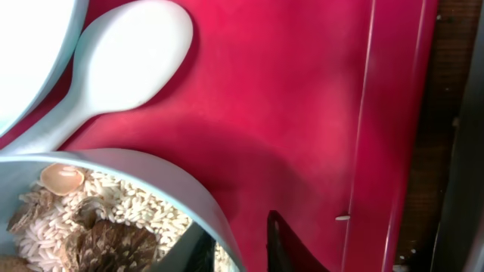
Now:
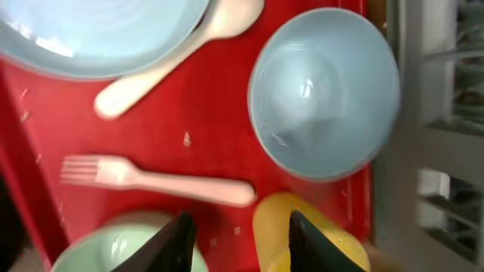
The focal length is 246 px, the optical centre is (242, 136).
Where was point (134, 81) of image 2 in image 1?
out of view
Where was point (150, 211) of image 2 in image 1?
out of view
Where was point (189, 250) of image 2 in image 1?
on the gripper
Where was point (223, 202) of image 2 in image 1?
out of view
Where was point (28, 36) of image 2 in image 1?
out of view
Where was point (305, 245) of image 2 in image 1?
on the gripper
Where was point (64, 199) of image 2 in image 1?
out of view
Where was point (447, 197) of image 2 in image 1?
out of view
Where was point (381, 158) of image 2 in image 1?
out of view
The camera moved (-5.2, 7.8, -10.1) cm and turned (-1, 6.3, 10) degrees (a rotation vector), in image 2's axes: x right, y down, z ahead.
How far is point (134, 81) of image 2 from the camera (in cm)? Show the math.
Same point in image 1: out of view, so can't triangulate
Estimated depth ~ 18.7 cm
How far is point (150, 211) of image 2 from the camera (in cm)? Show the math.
Same point in image 1: out of view, so can't triangulate
Estimated depth ~ 21.4 cm
